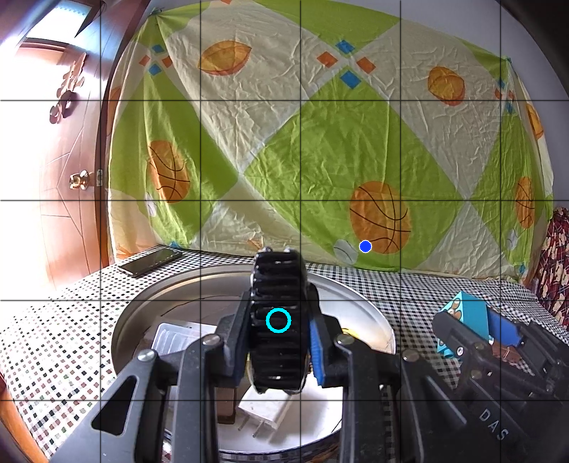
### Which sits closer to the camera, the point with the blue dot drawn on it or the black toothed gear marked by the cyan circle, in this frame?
the black toothed gear marked by the cyan circle

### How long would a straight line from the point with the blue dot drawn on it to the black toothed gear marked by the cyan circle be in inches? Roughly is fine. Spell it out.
seventeen inches

